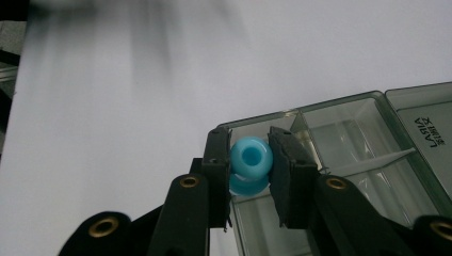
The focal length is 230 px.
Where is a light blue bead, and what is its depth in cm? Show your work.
Pixel: (252, 155)
Edge pixels: (251, 137), (251, 179)
Size in pixels = 179 - 137 = 42 px
Actual size: about 1.5 cm
Distance = focal length * actual size / size in pixels = 230 * 1.5 / 42 = 8.2 cm
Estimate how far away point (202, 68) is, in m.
0.246
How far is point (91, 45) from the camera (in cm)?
26.8
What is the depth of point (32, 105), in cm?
23.5
